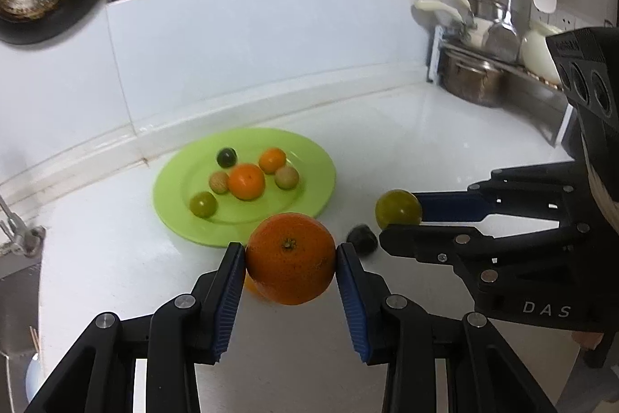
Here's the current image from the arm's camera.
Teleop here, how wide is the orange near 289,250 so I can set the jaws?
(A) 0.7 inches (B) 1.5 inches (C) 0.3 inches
(B) 1.5 inches
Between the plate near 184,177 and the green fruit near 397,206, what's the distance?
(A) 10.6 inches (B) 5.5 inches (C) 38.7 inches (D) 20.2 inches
(A) 10.6 inches
